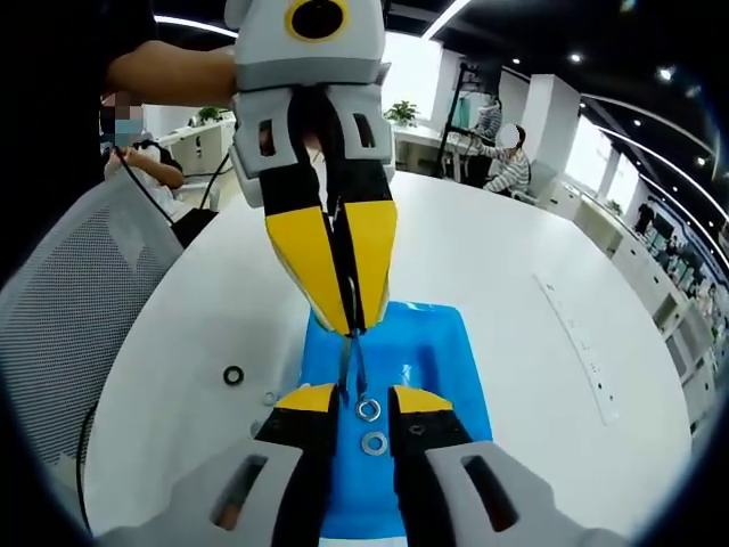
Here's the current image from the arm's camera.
- I'd like the distance from the camera to point <465, 318>. I need it in centimetres. A rough figure will do. Just the number.
= 26
- Range to point <560, 206> in centimetres? A rough figure will do. Just the number.
= 223
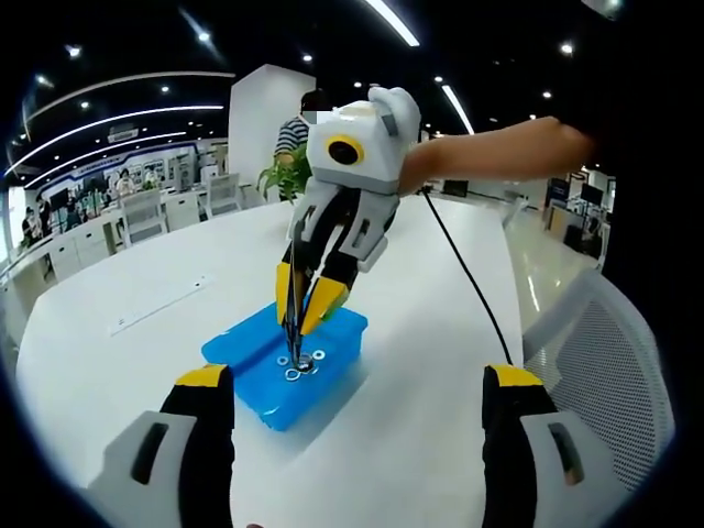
- I'd like the distance from the camera to point <267, 108>. I need it in centimetres. A rough figure will do. Just the number.
= 254
- Range to point <199, 341> in centimetres? A rough figure will do. Just the number.
= 27
